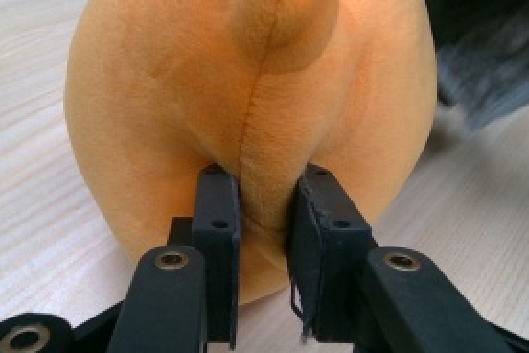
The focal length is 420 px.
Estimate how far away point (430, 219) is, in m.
0.194
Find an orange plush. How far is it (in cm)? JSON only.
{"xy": [252, 60], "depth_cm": 7.6}
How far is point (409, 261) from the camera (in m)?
0.069
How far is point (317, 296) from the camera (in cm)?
7.5
